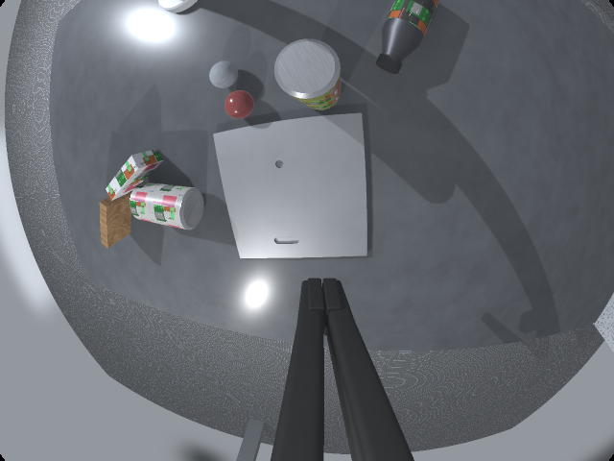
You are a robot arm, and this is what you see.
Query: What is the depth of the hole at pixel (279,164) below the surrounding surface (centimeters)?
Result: around 0.5 cm
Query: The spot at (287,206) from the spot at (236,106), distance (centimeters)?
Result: around 15.6 cm
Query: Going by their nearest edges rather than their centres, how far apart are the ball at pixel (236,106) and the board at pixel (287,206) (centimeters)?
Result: around 1.4 cm
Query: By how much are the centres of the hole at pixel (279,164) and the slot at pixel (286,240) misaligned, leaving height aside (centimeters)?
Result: around 11.7 cm
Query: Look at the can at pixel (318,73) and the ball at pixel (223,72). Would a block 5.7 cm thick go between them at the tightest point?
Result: yes
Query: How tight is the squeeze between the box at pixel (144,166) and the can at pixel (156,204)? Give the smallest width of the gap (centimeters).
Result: around 1.0 cm
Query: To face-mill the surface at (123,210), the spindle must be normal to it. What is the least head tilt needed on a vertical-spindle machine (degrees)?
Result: around 90 deg
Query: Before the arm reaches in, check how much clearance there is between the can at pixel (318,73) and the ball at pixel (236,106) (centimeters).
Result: around 6.1 cm
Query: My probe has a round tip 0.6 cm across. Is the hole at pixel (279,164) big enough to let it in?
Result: yes
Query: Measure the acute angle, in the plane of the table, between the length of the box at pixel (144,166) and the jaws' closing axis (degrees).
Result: around 29 deg
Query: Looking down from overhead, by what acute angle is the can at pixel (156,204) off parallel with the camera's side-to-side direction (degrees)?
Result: around 7 deg
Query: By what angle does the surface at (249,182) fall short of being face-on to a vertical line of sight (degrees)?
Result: around 0 deg
